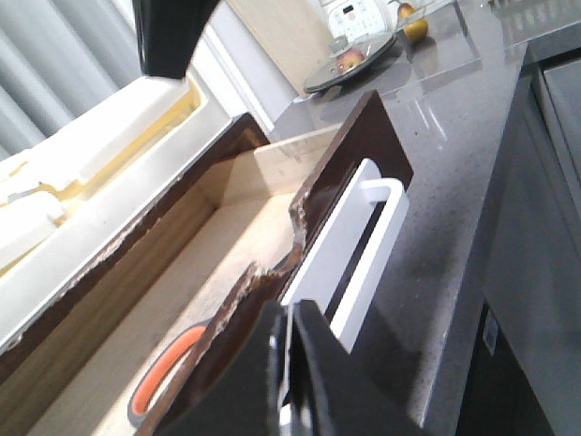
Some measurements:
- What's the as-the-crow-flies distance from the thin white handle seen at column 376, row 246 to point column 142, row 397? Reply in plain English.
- The distance separating the thin white handle seen at column 376, row 246 and point column 142, row 397 is roughly 170 mm.
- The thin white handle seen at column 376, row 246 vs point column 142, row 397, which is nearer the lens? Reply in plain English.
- Of the thin white handle seen at column 376, row 246 and point column 142, row 397, the lower depth value goes to the thin white handle seen at column 376, row 246.
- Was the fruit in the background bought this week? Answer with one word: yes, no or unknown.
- unknown
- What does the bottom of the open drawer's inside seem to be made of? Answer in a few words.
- Light wood or wood-look board
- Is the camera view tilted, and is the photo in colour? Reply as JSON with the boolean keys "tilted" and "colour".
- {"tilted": true, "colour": true}
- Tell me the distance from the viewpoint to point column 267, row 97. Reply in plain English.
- From where the picture was taken, point column 267, row 97 is about 1201 mm away.
